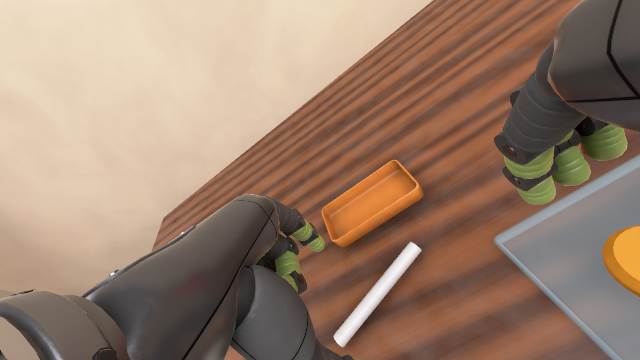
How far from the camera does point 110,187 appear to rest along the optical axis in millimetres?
1311

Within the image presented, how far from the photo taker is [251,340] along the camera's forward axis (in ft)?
0.28

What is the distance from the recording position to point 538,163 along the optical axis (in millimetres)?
98

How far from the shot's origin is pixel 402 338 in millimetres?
285

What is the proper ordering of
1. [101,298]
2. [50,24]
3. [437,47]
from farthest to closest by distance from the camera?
[50,24]
[437,47]
[101,298]

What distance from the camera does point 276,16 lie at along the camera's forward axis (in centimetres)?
104.2

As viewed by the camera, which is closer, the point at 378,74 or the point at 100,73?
the point at 378,74

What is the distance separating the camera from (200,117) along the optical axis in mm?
1211

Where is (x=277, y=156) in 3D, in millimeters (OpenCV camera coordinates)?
(-127, -70, 729)

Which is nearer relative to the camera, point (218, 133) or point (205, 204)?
point (205, 204)

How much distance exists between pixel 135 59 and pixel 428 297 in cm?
131.8

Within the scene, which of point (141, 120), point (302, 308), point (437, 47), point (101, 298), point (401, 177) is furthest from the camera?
point (141, 120)

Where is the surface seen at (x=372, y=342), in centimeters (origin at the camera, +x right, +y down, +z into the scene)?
(6.5, 20.1, 30.0)

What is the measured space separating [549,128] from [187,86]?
4.301 ft

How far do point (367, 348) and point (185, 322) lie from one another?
11.99 inches

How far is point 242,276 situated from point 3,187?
73.23 inches

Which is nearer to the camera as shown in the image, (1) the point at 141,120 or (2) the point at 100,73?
(2) the point at 100,73

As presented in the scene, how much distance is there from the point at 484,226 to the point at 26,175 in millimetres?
1842

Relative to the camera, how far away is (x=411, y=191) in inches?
14.03

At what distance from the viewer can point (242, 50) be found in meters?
1.08

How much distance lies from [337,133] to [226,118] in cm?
84.0

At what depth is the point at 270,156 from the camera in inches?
29.72

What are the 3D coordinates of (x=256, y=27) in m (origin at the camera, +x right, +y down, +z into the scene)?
(-0.274, -0.657, 1.048)
